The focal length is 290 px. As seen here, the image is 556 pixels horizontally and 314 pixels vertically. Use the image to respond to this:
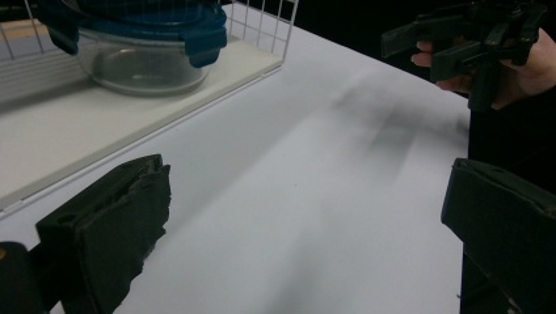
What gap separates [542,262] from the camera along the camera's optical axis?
0.205ft

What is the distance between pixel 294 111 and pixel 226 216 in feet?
0.558

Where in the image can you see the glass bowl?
(140, 62)

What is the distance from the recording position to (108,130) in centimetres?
22.6

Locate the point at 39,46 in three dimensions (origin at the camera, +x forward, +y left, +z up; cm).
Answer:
(29.3, 24.7, 11.5)

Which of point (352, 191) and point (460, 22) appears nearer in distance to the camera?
point (352, 191)

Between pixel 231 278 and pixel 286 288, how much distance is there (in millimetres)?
35

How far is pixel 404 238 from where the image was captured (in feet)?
0.739

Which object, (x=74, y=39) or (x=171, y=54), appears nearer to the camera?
(x=74, y=39)

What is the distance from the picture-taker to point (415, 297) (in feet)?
0.620

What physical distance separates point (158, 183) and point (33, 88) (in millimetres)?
256

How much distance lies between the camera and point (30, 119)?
0.710ft

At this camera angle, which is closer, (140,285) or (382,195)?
(140,285)

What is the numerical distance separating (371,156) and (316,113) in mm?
86

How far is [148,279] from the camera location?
6.41 inches

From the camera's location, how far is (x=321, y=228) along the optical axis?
21.6 centimetres

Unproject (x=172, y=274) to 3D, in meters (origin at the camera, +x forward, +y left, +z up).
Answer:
(0.168, 0.063, -0.069)

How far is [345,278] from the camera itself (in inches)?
7.47
